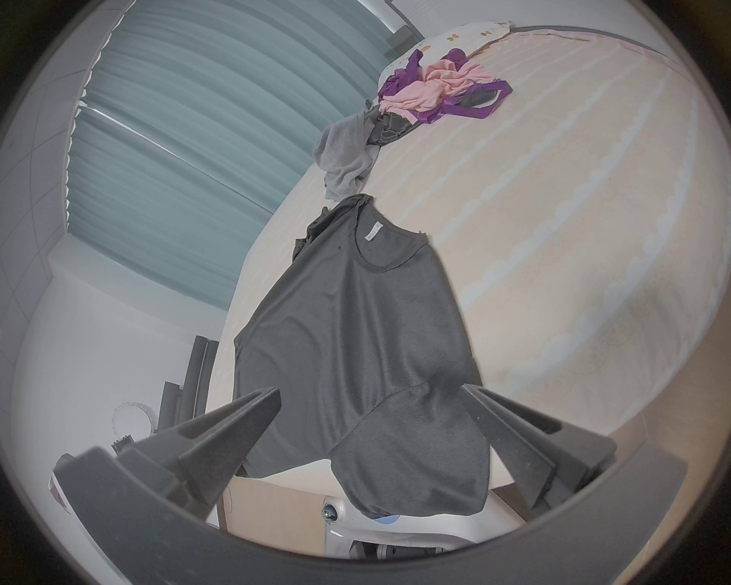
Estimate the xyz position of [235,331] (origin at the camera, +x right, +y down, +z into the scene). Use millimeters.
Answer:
(-521, 159, 701)

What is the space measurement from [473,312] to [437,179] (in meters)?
0.194

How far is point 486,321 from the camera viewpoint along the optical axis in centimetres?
13.9

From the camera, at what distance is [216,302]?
7.332 feet

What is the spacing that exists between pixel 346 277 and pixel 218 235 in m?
1.997

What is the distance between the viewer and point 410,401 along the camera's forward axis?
0.495 ft

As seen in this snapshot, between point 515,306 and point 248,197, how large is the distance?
190.8cm

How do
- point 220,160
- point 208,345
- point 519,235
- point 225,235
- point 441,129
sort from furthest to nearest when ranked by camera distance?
point 208,345 > point 225,235 > point 220,160 > point 441,129 > point 519,235

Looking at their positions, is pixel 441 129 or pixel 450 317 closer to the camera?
pixel 450 317

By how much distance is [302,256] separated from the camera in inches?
15.92

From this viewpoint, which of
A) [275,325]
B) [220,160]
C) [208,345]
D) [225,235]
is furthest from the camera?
[208,345]

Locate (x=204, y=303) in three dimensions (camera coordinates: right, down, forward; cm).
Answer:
(-213.8, 15.1, 218.4)

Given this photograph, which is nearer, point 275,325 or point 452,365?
point 452,365

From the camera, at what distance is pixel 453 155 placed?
236 mm

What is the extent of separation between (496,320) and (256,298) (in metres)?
0.699

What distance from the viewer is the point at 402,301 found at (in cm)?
20.4

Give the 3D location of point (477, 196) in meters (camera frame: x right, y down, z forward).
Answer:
(0.123, -0.105, 0.185)

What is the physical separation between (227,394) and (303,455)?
500 mm

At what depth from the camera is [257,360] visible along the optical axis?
1.377 ft

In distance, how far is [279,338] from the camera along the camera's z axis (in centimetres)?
37.5

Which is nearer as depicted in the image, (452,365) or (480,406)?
(480,406)

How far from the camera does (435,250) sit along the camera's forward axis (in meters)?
0.202

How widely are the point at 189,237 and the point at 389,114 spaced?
2134 mm
